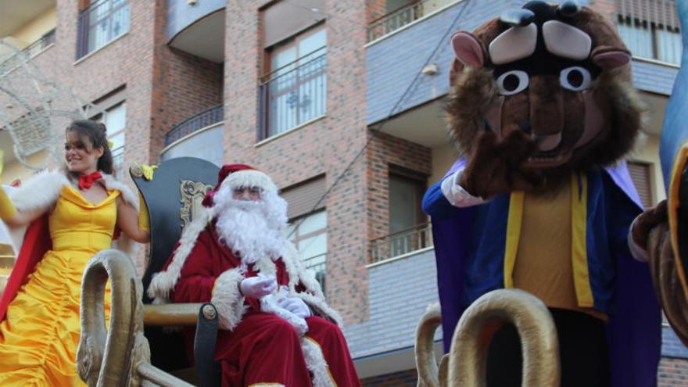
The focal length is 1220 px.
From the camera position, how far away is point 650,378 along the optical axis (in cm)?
366

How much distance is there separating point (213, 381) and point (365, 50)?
11.0m

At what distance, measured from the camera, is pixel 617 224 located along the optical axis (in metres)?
3.81

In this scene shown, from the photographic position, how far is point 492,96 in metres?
3.77

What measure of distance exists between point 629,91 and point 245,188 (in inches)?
85.6

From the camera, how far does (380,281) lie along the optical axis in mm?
14242

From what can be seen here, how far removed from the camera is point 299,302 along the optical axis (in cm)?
504

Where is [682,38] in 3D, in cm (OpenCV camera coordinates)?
(93, -43, 337)

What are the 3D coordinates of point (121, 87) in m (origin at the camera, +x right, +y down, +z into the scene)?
(-3.66, -1.74, 20.11)

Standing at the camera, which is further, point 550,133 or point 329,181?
point 329,181

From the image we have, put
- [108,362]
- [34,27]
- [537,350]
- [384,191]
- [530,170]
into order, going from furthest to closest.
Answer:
1. [34,27]
2. [384,191]
3. [108,362]
4. [530,170]
5. [537,350]

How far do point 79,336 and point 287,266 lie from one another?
3.09ft

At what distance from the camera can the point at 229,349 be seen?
480cm

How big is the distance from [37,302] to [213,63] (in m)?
15.1

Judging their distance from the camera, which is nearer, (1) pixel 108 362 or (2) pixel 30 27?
(1) pixel 108 362

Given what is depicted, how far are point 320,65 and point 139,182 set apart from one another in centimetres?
1078

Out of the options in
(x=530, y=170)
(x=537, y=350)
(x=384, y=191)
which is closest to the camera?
(x=537, y=350)

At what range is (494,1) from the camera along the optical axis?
13586 millimetres

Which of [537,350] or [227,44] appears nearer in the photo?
[537,350]

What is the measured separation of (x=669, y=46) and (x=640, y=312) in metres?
10.5

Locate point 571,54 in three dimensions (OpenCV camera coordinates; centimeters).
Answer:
(70, -43, 375)

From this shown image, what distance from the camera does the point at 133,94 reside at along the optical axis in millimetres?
19703

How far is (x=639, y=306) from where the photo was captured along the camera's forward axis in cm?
372
